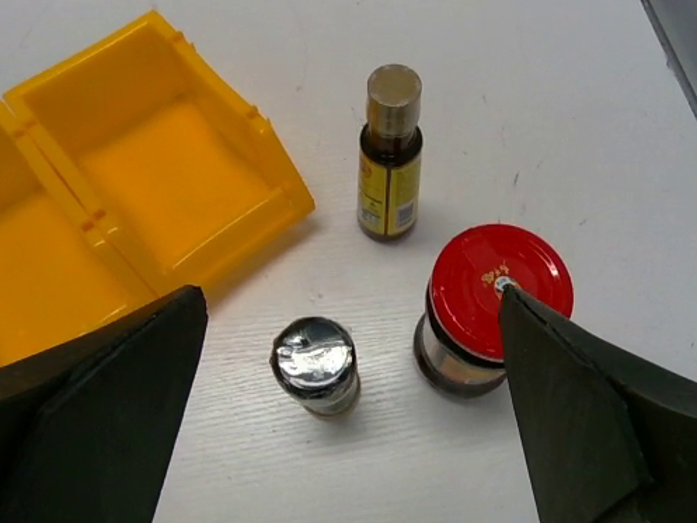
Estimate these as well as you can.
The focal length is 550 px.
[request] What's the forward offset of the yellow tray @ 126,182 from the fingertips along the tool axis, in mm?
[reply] ~217 mm
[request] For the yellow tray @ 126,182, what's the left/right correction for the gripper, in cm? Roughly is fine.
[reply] 19 cm left
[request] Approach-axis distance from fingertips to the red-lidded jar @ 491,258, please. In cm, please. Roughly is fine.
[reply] ~7 cm
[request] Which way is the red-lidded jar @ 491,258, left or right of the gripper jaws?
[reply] right
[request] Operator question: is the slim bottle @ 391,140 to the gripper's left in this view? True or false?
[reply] false
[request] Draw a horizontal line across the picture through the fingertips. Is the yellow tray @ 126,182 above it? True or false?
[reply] true
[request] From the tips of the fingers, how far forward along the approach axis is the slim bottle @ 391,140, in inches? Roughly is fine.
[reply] ~6 in
